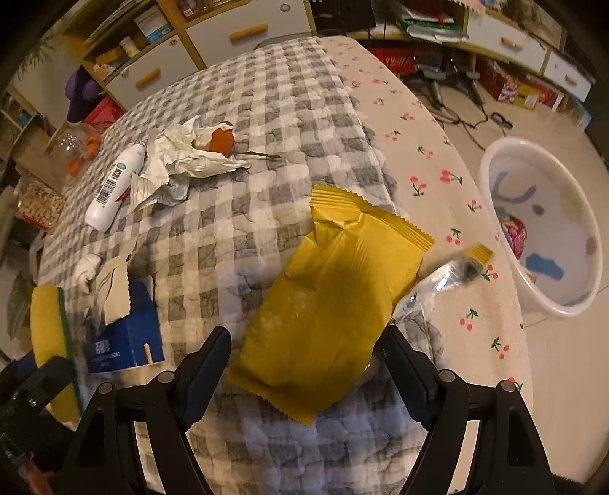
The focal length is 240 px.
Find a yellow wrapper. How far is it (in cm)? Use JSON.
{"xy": [331, 296], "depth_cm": 10.6}
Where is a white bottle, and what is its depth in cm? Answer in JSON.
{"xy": [114, 186], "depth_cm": 18.0}
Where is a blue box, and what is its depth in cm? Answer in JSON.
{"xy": [126, 334], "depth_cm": 12.2}
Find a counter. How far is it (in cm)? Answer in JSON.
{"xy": [289, 95], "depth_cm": 19.3}
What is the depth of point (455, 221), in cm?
13.0
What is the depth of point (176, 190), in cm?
16.0
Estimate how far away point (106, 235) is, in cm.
19.4
